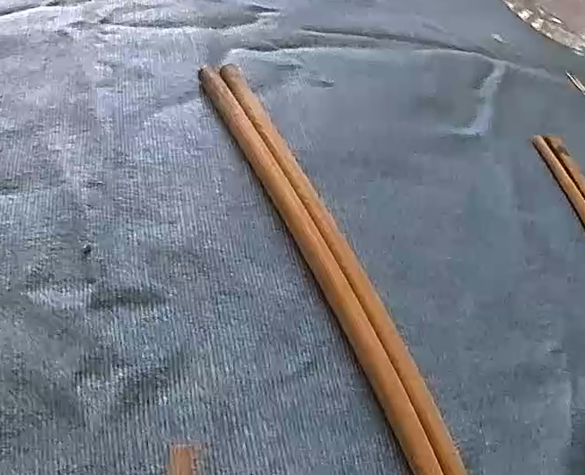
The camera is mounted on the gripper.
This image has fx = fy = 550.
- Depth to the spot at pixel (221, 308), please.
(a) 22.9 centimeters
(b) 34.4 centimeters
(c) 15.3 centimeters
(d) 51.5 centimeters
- (c) 15.3 centimeters
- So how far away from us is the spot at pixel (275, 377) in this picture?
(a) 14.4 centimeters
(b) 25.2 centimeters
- (a) 14.4 centimeters
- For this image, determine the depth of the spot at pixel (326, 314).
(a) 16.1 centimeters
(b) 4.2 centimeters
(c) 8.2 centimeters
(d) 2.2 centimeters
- (a) 16.1 centimeters
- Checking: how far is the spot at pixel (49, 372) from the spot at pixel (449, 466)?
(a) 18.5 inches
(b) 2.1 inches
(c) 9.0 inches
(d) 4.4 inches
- (d) 4.4 inches
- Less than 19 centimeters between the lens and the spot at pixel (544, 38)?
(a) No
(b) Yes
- (a) No
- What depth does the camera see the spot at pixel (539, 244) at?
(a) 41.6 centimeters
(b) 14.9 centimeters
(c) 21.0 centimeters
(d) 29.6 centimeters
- (c) 21.0 centimeters
